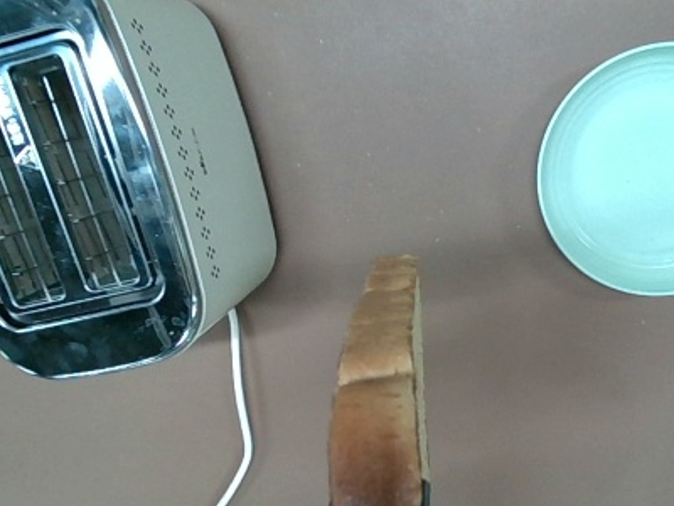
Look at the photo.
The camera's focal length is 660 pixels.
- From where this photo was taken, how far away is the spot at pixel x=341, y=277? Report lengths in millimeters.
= 587
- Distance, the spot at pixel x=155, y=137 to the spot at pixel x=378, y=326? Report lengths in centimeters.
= 28.3
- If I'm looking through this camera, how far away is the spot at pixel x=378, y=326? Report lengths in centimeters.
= 16.0
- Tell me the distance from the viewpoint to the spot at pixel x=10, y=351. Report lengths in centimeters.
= 45.0
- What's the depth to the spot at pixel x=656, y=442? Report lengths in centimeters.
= 56.2
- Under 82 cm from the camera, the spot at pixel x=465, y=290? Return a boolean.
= True
